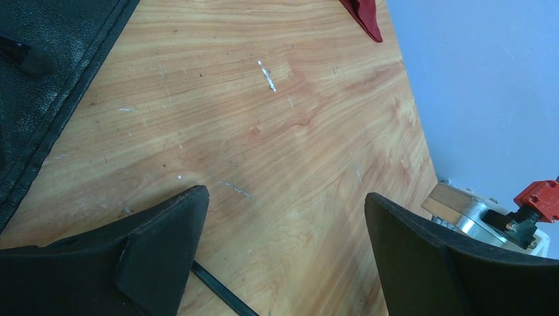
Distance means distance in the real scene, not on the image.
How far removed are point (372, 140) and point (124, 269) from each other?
307 millimetres

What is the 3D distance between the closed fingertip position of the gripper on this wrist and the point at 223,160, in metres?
0.04

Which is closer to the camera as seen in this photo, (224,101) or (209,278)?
(209,278)

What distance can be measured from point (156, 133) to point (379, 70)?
13.44 inches

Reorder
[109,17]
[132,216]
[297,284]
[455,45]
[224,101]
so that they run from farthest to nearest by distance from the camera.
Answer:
1. [455,45]
2. [297,284]
3. [224,101]
4. [109,17]
5. [132,216]

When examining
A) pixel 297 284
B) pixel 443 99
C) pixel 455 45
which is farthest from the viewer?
pixel 443 99

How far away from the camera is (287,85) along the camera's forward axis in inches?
9.02

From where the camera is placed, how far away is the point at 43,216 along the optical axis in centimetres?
10.3

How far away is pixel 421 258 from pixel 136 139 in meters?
0.13

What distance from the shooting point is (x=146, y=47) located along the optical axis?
0.469ft

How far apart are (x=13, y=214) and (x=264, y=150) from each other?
0.427 feet

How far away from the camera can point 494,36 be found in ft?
1.53

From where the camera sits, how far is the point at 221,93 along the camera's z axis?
0.18m

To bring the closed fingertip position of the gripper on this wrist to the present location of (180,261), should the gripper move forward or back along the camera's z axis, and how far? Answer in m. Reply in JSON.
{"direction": "back", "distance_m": 0.032}

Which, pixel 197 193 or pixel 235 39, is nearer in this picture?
pixel 197 193

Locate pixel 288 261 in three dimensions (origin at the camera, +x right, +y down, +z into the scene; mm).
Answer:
(3, 70, 197)

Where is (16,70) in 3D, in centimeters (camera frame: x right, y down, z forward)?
(-9.5, -3.2, 9.9)

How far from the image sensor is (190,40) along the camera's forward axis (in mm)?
164

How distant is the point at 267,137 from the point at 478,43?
0.48 metres

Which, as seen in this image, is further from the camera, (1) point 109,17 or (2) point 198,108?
(2) point 198,108

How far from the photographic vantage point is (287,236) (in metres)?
0.20

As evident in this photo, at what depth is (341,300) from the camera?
240 mm

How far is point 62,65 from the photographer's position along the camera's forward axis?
11.0cm

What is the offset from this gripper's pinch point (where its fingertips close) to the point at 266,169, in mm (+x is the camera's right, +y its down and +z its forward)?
(-12, -13, 46)

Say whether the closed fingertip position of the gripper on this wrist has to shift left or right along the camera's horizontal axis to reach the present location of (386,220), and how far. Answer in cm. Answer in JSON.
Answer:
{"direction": "right", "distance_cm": 4.3}

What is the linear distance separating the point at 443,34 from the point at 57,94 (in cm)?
57.8

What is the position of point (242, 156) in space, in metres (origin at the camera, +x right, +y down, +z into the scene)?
(-0.026, -0.003, 0.181)
